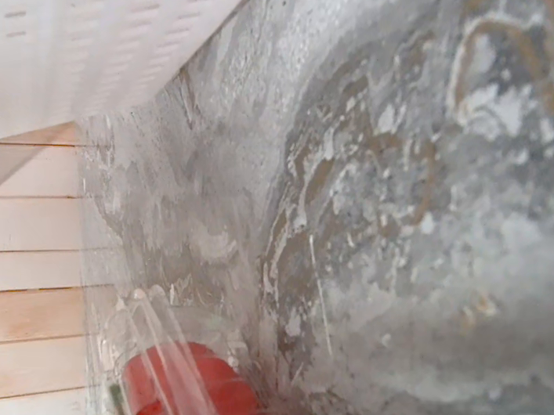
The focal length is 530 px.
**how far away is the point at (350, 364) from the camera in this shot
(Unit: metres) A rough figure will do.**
0.11 metres

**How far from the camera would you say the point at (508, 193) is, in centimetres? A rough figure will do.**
8 centimetres

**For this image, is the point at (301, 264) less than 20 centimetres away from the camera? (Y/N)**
Y

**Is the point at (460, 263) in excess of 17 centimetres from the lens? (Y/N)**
N

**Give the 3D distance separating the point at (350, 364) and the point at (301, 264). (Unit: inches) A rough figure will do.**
1 inch

